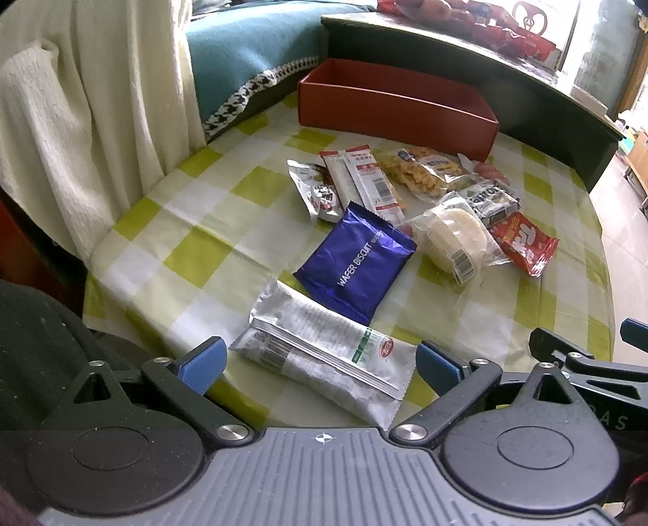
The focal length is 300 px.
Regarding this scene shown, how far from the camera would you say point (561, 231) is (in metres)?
0.318

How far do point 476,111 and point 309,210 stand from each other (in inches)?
14.53

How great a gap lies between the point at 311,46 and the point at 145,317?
21.09 inches

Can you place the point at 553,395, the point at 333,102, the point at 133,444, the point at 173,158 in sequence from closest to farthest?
the point at 133,444 → the point at 553,395 → the point at 173,158 → the point at 333,102

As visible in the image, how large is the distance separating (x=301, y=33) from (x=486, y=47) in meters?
0.422

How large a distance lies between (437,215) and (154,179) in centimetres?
32.5

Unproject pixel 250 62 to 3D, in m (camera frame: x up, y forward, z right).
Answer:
(0.284, 0.326, -0.098)

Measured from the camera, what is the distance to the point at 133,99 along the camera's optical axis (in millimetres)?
234

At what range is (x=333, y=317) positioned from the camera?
23.6cm

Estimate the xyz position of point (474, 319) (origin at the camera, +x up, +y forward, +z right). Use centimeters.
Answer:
(-4.2, 25.6, 14.0)

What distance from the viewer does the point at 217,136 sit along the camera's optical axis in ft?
1.252

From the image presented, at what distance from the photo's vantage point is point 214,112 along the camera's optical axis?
326 millimetres

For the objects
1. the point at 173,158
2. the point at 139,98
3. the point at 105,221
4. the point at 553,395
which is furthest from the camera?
the point at 173,158

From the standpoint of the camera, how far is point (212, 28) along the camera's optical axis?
0.304 m

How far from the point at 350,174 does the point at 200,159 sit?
200 millimetres

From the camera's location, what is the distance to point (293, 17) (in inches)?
15.91

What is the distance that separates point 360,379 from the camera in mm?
214

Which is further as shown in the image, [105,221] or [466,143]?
[466,143]

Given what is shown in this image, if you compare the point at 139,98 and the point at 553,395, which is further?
the point at 139,98

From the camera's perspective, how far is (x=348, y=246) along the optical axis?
272 mm

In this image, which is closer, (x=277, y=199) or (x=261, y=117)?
(x=277, y=199)

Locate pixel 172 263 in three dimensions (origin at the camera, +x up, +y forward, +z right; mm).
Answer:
(10, 273, -149)

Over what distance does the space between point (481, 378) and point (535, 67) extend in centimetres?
80.5
